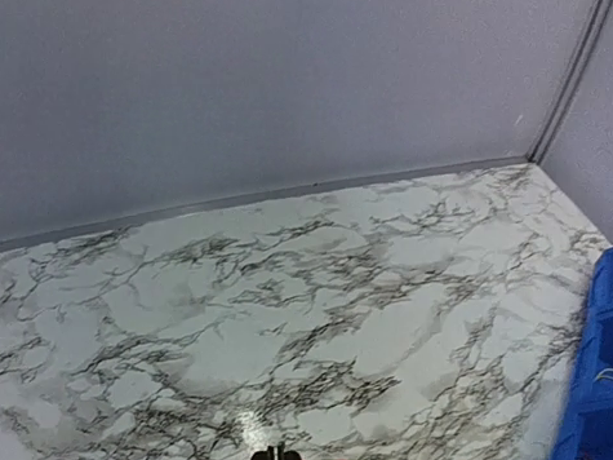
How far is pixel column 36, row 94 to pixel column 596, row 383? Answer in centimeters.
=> Approx. 79.9 centimeters.
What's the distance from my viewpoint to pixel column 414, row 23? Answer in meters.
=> Approx. 0.560 meters.
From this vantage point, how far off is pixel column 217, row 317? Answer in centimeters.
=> Approx. 49.2 centimeters.
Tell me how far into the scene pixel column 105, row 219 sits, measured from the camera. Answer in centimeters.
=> Approx. 57.7 centimeters.
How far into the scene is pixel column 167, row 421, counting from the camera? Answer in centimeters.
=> Approx. 39.3 centimeters.
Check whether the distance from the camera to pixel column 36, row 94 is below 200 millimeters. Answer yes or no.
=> No.
